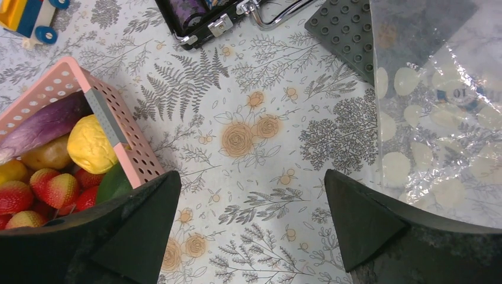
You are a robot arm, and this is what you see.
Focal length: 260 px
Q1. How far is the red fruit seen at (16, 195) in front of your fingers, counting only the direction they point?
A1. Looks like 59 mm.

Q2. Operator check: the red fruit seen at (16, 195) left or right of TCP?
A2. Looks like left.

